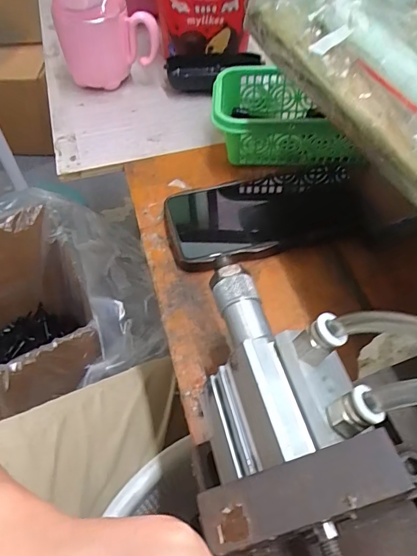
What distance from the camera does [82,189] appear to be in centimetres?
127.3

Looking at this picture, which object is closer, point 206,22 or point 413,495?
point 413,495

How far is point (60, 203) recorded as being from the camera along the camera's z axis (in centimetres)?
75.3

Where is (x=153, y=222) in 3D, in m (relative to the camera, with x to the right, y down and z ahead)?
(-0.047, -0.048, 0.357)

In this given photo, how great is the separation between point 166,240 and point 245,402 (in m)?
0.183

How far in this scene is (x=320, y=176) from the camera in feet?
1.296

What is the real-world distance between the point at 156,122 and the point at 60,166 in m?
0.114

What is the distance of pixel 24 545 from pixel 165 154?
34.8 cm

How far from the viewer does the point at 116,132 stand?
0.430m

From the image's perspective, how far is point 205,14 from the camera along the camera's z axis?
0.440 m

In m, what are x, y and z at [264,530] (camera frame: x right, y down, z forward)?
(0.018, 0.082, 0.144)

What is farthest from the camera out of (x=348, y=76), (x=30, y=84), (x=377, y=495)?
(x=30, y=84)

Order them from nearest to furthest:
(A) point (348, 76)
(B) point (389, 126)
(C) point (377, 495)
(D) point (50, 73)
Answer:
1. (C) point (377, 495)
2. (B) point (389, 126)
3. (A) point (348, 76)
4. (D) point (50, 73)

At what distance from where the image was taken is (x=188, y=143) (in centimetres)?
41.8

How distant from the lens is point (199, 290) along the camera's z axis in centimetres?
31.6

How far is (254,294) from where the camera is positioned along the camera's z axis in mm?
228

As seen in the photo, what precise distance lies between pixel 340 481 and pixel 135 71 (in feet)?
1.600

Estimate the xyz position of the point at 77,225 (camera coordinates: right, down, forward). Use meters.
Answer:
(-0.224, -0.092, 0.711)

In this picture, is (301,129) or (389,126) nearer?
(389,126)

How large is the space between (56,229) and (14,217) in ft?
0.307

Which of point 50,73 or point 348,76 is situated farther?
point 50,73

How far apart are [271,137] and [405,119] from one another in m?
0.177

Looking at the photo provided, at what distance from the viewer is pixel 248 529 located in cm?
14.6
